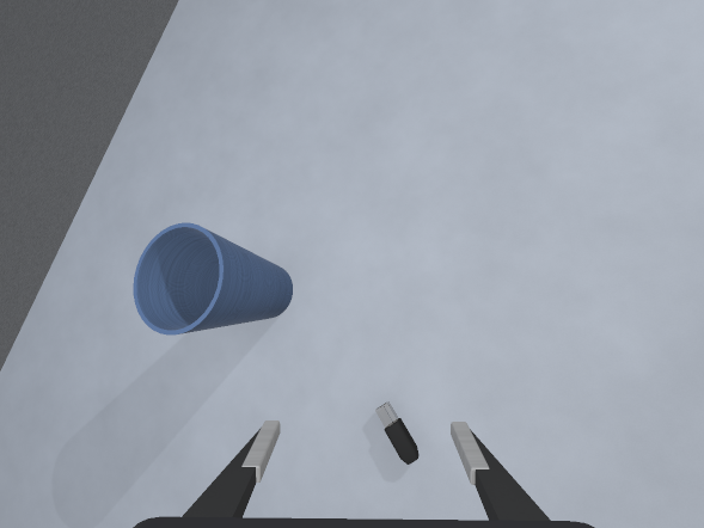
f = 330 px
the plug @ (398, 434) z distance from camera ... 24.9 centimeters
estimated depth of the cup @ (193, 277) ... 27.1 centimeters
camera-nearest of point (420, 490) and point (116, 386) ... point (420, 490)
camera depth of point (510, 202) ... 26.2 centimeters
